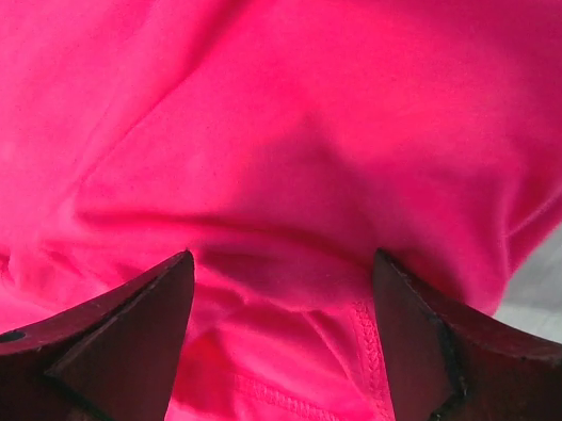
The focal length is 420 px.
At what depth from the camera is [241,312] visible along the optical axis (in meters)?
0.17

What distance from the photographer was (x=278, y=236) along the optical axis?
0.480 feet

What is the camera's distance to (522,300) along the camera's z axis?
0.482 ft

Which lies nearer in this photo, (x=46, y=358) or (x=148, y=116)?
(x=46, y=358)

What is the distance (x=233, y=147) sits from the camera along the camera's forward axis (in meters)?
0.14

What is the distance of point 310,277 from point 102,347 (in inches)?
3.13

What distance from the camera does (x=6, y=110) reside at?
0.505 feet

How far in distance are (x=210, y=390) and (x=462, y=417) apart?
0.14 m

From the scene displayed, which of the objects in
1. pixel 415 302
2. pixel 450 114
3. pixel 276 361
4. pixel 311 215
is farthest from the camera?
pixel 276 361

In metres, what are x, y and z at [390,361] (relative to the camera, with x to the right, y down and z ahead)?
(0.032, 0.043, 0.119)

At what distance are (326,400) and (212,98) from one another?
0.13 m

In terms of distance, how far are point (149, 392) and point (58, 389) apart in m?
0.04

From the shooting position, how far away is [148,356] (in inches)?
4.18

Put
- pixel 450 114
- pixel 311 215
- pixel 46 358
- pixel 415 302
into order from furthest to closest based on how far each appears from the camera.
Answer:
pixel 311 215 > pixel 450 114 > pixel 415 302 > pixel 46 358

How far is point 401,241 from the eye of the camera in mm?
138

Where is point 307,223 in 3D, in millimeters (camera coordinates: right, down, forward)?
(9, 4, 142)

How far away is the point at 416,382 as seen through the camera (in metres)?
0.09

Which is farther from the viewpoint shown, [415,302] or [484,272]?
[484,272]

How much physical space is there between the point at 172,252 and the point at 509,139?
0.12 m

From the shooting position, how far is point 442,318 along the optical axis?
0.279ft

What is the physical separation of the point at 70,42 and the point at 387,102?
104 mm

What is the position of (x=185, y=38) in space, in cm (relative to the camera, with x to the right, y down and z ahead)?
(-2.8, -5.1, 12.5)
